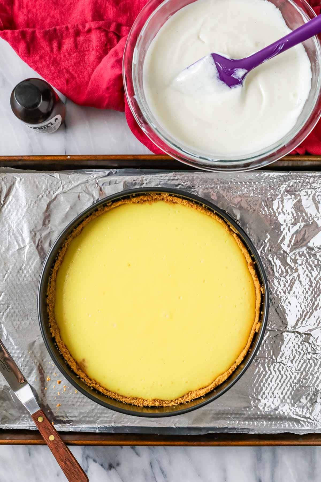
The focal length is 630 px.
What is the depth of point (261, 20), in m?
0.60
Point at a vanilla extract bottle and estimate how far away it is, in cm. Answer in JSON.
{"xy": [37, 105], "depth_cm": 65.2}
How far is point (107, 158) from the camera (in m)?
0.69
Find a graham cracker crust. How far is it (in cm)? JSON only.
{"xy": [81, 365], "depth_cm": 66.2}
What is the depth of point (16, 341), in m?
0.69
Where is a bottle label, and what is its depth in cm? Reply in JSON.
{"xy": [48, 125], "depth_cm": 67.8}
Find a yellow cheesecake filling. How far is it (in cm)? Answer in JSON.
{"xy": [153, 300], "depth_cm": 65.7}
